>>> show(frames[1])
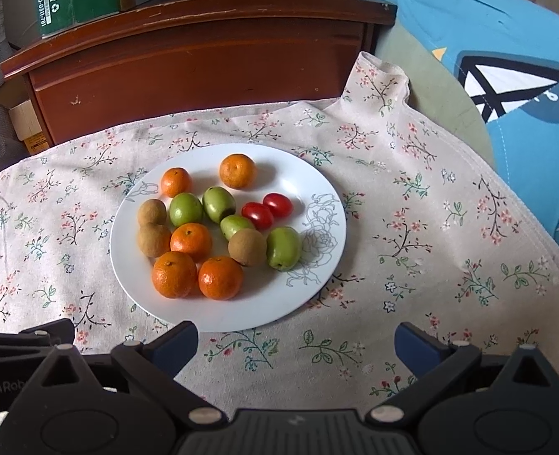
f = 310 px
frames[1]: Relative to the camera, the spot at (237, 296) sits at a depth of 21.5 cm.
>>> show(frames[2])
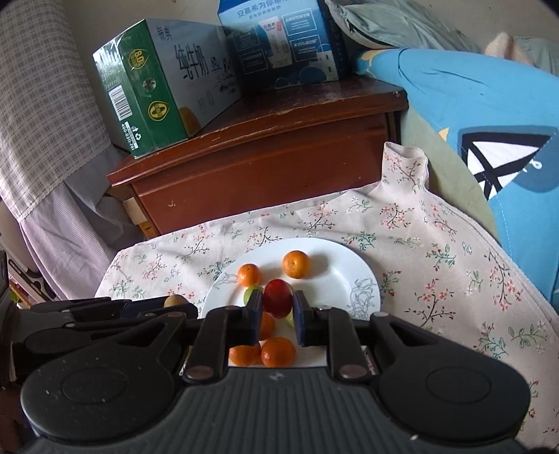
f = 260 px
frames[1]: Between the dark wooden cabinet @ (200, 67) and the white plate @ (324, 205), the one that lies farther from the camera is the dark wooden cabinet.
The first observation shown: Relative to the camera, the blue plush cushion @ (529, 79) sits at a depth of 14.4 cm.
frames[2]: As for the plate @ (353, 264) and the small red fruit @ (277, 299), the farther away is the plate.
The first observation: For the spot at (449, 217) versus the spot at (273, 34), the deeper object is the spot at (273, 34).
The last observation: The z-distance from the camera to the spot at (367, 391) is 4.9 cm.
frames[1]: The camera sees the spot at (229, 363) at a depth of 19.2 cm.
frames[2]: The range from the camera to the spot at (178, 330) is 8.0 cm.
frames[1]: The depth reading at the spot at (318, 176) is 29.3 cm.
